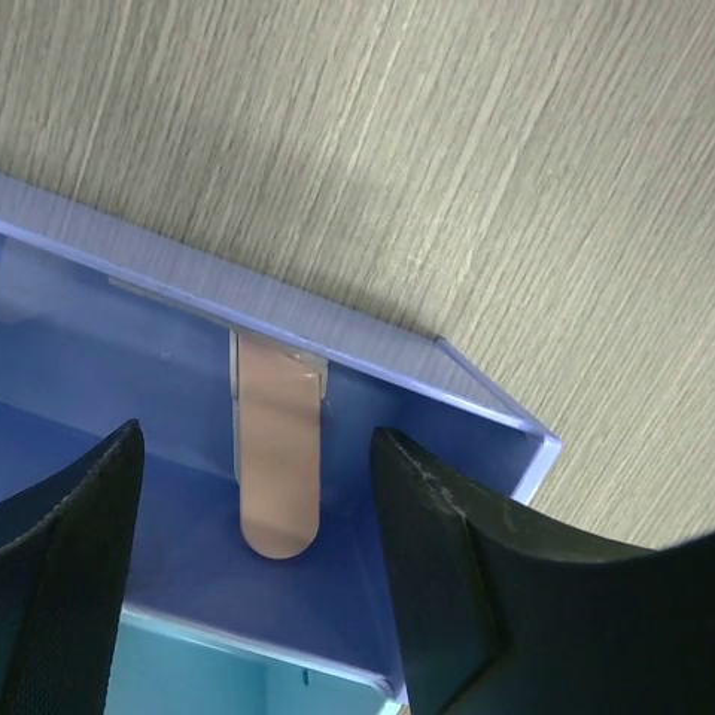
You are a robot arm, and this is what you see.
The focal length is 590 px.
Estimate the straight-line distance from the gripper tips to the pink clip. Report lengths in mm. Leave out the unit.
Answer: 15
